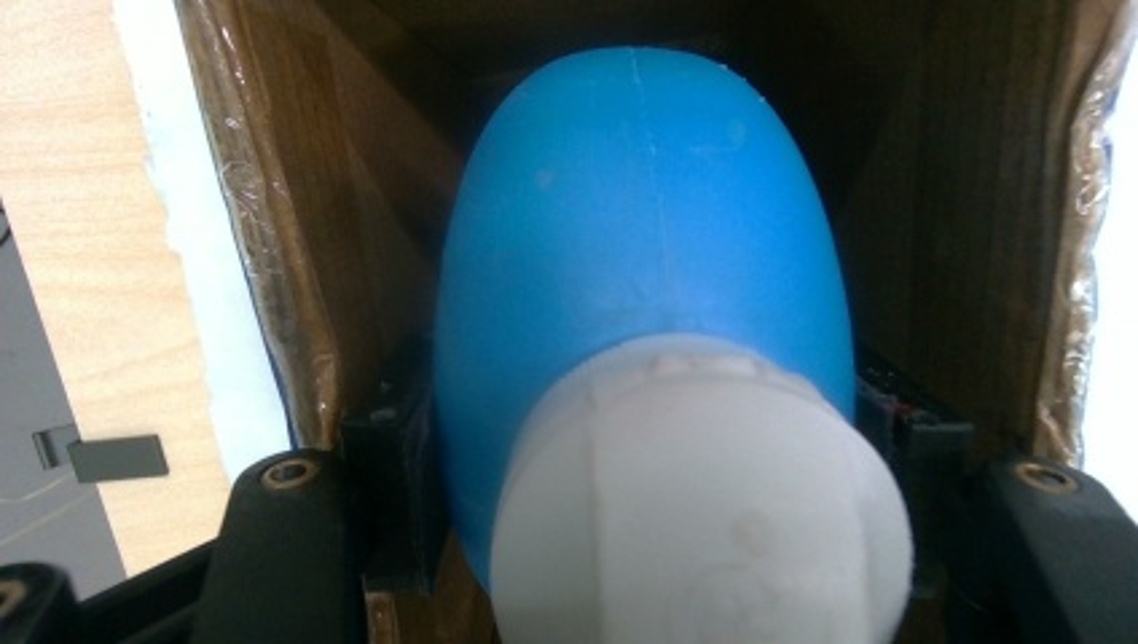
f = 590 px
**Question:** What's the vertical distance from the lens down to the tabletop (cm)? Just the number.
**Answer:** 23.9

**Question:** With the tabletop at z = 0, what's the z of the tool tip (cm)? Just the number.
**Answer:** 13.1

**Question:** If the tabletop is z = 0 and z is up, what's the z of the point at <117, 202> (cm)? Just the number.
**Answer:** 0.0

